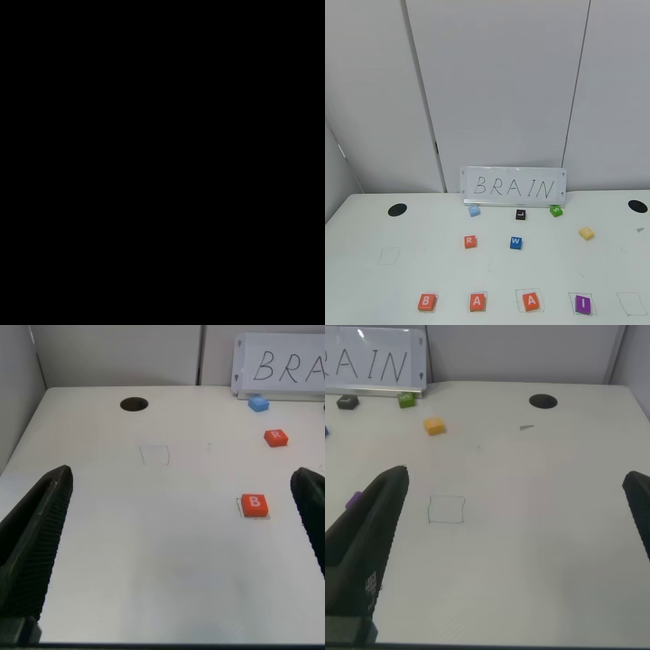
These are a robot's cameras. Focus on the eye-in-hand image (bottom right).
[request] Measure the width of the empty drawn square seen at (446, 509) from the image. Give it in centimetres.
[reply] around 4.7 cm
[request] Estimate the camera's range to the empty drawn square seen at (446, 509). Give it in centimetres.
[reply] around 40.3 cm
